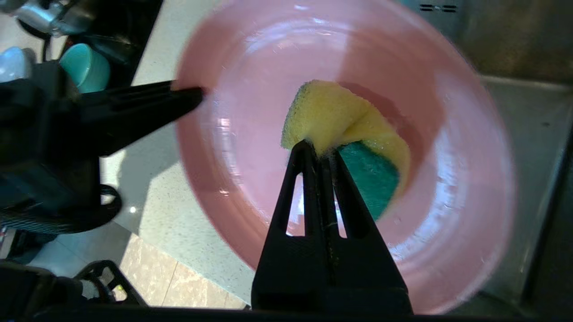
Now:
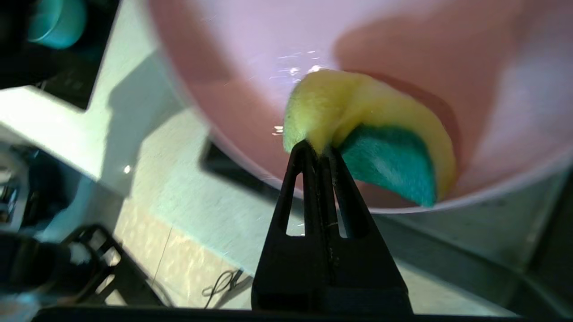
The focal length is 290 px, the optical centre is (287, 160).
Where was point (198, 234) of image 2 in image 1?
[204, 267]
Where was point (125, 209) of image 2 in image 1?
[130, 249]
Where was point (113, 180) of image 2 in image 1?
[123, 220]
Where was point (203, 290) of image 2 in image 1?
out of view
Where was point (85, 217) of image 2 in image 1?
[90, 258]
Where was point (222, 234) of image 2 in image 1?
[225, 268]
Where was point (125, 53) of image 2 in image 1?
hidden
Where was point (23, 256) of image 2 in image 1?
[40, 291]
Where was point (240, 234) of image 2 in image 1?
[242, 267]
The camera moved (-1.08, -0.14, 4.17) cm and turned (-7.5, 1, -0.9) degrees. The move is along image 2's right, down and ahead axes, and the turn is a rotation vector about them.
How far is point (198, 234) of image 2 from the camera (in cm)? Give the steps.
Same point in image 1: (204, 267)
Lens distortion: small
Corrected for the turn = (204, 267) rotated by (7.5, -1, 0.9) degrees = (200, 225)
Shift in y = 225 - 234 = -9 px, too small to triangulate
Depth by eye ≈ 42.2 cm
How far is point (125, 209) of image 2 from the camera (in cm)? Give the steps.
Same point in image 1: (130, 249)
Lens distortion: small
Corrected for the turn = (130, 249) rotated by (7.5, -1, 0.9) degrees = (127, 207)
Shift in x = 127 - 125 = 2 px, too small to triangulate
Depth by eye ≈ 172.8 cm
